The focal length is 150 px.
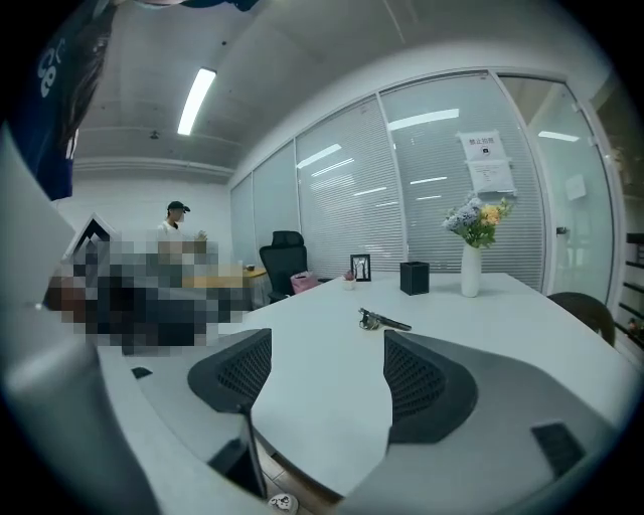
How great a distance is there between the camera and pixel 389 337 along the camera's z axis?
84 millimetres

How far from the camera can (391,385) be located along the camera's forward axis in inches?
2.91

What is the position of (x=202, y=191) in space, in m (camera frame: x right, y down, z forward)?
(-2.582, -1.428, 2.640)

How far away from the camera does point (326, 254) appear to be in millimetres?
1532

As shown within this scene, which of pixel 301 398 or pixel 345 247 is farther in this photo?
pixel 345 247

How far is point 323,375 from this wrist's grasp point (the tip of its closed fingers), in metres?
0.182

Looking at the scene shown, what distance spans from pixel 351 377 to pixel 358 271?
661 mm

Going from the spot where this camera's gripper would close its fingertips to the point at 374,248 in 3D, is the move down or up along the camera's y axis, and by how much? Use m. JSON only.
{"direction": "up", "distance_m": 0.125}

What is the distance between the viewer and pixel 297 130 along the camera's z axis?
1.594 meters

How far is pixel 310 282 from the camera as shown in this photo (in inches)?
56.04

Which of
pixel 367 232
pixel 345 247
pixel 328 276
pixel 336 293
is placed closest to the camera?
pixel 336 293

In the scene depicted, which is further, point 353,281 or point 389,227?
point 389,227

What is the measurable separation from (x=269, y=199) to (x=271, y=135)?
3.504 ft

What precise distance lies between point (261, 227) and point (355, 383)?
2.376m

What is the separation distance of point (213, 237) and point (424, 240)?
11.687 feet

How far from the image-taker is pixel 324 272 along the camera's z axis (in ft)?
5.153

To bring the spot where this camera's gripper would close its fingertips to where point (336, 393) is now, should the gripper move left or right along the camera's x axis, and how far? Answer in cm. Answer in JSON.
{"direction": "right", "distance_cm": 2.8}

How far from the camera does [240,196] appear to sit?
263.0 centimetres

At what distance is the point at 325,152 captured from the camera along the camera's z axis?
1.398 metres

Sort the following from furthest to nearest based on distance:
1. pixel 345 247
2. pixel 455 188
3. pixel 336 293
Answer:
pixel 345 247 → pixel 455 188 → pixel 336 293

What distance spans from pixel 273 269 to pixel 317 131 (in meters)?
1.584

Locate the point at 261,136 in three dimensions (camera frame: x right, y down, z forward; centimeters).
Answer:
(-104.1, -206.3, 208.1)

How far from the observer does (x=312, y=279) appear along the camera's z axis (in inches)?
57.06

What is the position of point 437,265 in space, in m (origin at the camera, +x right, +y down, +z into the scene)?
(0.818, 0.053, 0.937)

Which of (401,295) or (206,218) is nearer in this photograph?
(401,295)

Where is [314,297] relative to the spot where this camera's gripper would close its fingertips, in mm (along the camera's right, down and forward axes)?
(-27, 116, 529)

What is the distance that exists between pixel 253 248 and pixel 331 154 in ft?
6.250
